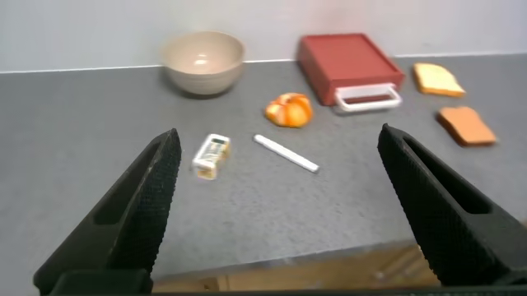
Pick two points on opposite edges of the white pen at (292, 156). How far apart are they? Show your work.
Real size ≈ 14.7 cm
Opposite edges: (255, 136), (318, 170)
Size in the image = √((318 − 255)² + (170 − 136)²) = 72 px
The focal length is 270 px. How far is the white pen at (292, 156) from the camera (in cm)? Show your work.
Depth = focal length × real size ÷ size in the image = 270 × 14.7 ÷ 72 = 55.1 cm
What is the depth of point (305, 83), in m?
0.718
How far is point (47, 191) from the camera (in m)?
0.461
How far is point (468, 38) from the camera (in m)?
0.840
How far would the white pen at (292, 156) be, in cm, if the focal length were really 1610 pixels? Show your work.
Depth = focal length × real size ÷ size in the image = 1610 × 14.7 ÷ 72 = 328.7 cm
